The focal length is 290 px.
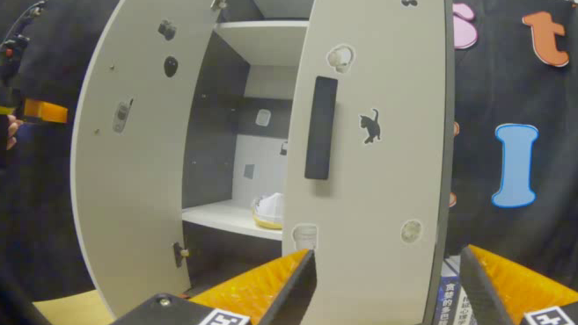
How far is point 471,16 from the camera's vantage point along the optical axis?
738 mm

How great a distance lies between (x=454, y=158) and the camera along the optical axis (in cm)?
75.3

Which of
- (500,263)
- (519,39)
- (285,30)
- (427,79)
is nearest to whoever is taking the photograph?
(500,263)

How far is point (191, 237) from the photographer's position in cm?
57.4

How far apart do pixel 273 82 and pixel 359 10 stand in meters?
0.47

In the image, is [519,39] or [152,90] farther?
[519,39]

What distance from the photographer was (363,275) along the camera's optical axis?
0.37 meters

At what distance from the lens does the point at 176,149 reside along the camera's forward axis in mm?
526

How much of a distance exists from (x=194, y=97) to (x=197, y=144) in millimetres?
116

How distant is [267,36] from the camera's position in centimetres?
60.8

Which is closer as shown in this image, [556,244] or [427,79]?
[427,79]

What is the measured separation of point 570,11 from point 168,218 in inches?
63.96

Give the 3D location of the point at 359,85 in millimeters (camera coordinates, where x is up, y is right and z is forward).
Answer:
(123, 95, 373)

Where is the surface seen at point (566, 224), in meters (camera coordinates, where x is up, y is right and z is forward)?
(-0.297, 0.925, 0.607)

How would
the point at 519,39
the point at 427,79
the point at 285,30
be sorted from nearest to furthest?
1. the point at 427,79
2. the point at 285,30
3. the point at 519,39

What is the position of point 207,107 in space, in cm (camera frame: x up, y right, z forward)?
(13.9, -20.3, 64.7)

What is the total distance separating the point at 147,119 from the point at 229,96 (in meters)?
0.34

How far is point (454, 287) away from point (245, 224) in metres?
0.41

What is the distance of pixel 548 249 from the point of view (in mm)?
632

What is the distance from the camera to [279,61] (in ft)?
2.52

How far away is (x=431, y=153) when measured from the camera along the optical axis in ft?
1.31

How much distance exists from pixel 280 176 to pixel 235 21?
1.594 ft

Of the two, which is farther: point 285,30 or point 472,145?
point 472,145
